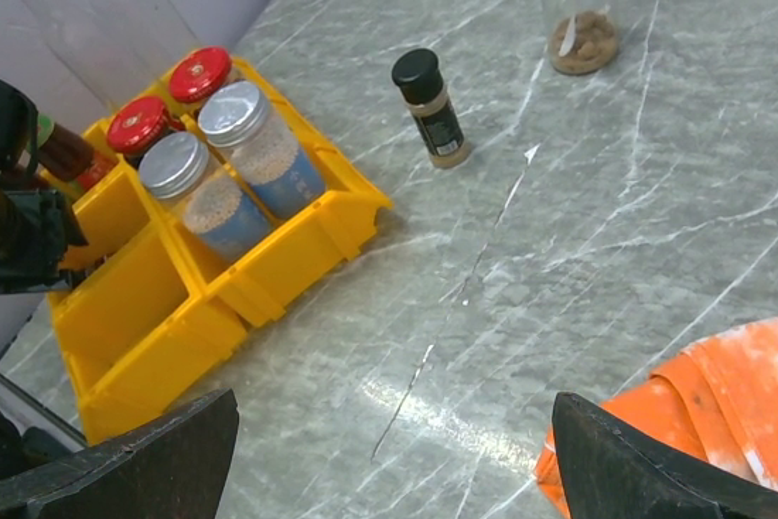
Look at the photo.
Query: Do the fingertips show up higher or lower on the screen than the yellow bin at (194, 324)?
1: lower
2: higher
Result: 1
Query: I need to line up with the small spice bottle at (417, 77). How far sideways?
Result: 8 mm to the right
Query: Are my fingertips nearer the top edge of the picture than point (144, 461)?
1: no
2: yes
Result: 2
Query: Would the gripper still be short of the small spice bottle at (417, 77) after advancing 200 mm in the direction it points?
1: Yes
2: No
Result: 1
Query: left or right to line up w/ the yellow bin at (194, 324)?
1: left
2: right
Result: 1
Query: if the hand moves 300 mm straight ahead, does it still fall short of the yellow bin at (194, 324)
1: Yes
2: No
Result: 2
